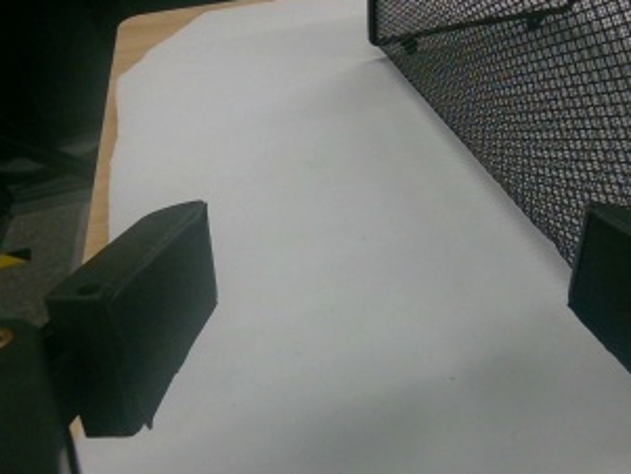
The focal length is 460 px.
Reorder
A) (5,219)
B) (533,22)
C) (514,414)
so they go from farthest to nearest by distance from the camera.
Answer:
(5,219)
(533,22)
(514,414)

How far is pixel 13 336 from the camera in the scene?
0.07 metres

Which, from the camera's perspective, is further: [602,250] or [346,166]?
[346,166]

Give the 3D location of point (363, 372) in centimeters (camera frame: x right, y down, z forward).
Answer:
(1.8, 4.9, 16.4)

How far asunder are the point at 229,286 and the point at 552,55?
0.28 m

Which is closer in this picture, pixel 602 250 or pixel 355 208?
pixel 602 250

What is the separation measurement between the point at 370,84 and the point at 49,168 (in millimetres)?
1248

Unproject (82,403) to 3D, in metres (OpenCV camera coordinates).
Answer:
(-0.035, 0.026, 0.073)

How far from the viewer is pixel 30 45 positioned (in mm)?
1259

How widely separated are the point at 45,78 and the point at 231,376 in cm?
141.2

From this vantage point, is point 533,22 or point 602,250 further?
point 533,22

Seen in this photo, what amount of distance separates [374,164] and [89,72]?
137.4cm

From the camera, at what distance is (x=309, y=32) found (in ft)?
1.25

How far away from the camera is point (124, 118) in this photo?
1.007 ft

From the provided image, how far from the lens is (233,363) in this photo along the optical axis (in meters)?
0.17

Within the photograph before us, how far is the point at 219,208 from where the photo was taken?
0.24m

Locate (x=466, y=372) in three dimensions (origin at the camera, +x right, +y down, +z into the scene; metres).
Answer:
(0.054, 0.049, 0.158)

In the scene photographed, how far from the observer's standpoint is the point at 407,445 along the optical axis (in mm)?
144

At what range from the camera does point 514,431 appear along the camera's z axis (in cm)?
14.2

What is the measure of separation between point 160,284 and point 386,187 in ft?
0.55

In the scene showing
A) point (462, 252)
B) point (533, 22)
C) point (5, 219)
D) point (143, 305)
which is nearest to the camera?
point (143, 305)

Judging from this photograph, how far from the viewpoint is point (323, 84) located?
12.35 inches

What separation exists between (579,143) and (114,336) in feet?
0.82
